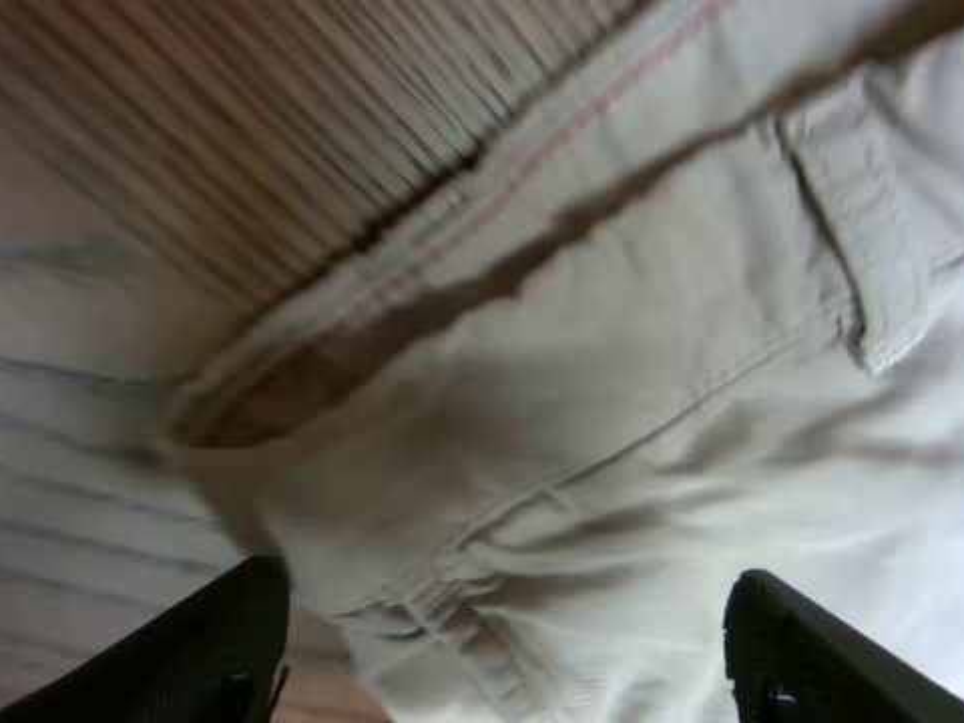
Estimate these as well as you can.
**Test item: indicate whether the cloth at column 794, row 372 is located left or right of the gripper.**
The cloth at column 794, row 372? right.

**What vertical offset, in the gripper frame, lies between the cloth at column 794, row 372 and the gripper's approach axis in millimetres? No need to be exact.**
A correction of 19 mm up.

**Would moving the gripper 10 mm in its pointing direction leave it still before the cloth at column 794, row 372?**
yep

